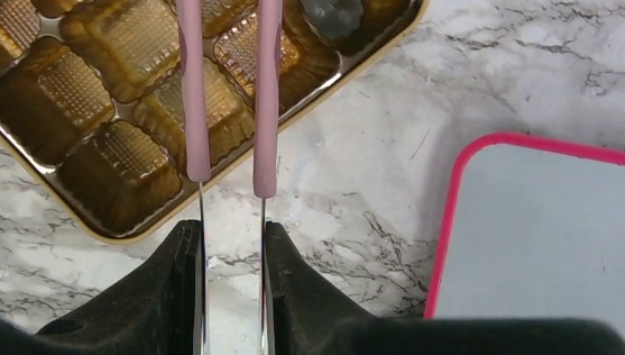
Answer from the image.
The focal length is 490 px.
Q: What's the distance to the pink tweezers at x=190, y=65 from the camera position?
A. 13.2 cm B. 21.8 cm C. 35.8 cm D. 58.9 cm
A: A. 13.2 cm
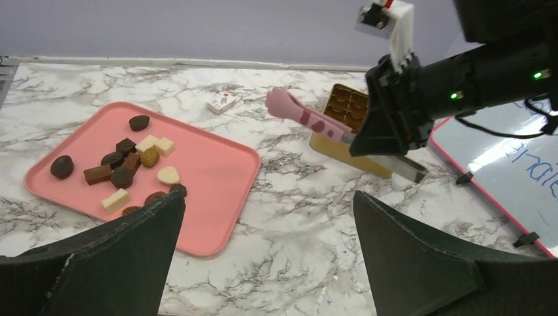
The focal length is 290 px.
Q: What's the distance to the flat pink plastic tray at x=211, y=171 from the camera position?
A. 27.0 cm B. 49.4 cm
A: B. 49.4 cm
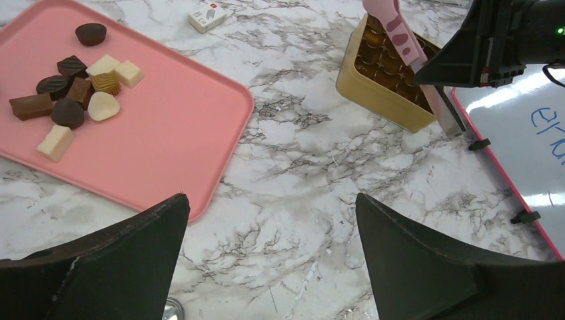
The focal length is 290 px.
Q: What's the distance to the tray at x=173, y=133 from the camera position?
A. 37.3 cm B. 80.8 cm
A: A. 37.3 cm
